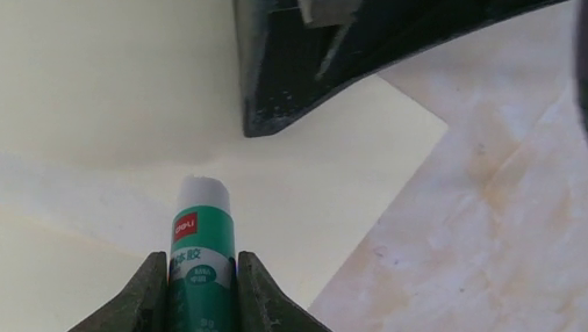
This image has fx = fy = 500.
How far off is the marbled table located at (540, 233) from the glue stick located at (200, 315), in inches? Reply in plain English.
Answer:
The distance is about 9 inches.
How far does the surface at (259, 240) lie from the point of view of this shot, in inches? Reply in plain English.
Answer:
Depth: 9 inches.
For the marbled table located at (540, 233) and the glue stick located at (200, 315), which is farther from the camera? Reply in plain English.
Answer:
The marbled table is more distant.
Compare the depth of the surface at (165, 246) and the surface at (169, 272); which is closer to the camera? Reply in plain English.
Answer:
That's the surface at (169, 272).
